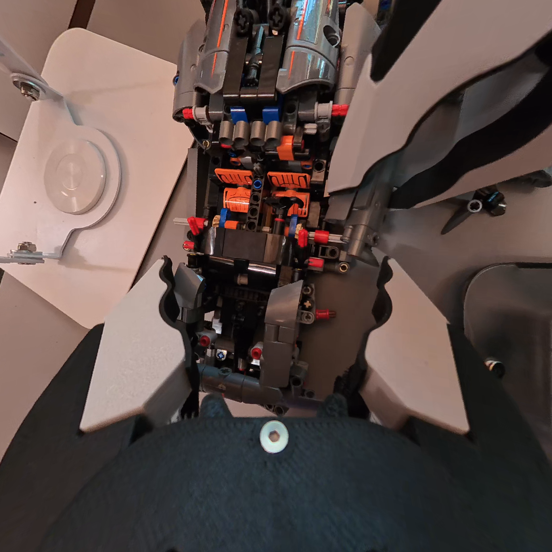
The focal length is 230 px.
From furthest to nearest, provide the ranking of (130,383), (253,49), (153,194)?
(153,194) → (253,49) → (130,383)

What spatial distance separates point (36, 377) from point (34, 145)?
0.214 metres

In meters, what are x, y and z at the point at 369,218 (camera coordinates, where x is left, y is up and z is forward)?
(-0.047, 0.029, 0.116)

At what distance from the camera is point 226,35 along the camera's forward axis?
0.105m

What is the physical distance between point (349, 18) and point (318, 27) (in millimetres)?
21

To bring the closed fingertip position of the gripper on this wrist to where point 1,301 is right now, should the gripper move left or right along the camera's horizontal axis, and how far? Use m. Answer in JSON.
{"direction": "left", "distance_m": 0.270}

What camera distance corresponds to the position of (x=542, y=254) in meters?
0.133

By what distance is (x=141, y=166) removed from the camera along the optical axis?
18.7cm

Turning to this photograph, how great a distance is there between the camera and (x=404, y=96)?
6.8 centimetres

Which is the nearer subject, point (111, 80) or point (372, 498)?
point (372, 498)

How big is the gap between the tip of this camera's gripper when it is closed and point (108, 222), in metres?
0.150

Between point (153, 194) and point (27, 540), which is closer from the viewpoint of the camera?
point (27, 540)

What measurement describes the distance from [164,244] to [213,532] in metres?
0.183

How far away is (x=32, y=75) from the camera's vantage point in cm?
17.7

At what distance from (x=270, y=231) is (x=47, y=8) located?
0.998ft

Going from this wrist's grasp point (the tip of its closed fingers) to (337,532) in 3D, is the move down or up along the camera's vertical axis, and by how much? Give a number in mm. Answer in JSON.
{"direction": "down", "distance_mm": 57}

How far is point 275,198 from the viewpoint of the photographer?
5.39 inches

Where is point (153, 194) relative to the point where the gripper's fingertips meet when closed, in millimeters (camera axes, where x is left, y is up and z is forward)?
(98, 50, 34)

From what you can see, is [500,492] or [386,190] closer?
[500,492]

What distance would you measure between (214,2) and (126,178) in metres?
0.132

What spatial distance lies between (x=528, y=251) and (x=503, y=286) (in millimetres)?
32

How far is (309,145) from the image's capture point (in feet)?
0.398

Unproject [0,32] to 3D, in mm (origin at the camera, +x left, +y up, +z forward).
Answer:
(263, 233, 221)

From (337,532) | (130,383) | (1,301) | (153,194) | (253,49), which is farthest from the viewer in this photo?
(1,301)

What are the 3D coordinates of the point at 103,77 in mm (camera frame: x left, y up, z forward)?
(143, 165, 193)

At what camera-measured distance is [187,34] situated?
0.127 m

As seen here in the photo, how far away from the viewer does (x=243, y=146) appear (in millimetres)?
116
